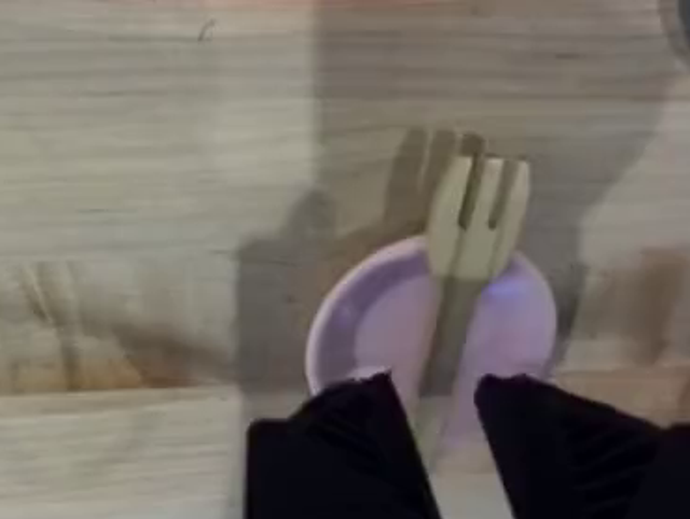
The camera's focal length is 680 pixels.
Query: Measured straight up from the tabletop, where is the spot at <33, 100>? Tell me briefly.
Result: Measured up from the tabletop, the spot at <33, 100> is at 0 mm.
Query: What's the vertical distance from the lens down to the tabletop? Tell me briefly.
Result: The lens's height over the tabletop is 185 mm.
